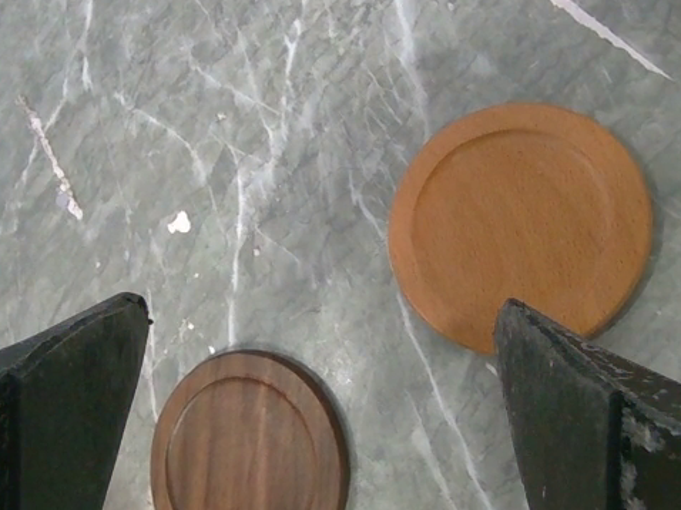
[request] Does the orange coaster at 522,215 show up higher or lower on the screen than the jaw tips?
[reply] Higher
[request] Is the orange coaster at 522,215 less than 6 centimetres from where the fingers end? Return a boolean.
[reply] False
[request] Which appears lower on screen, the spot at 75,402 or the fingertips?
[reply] The spot at 75,402
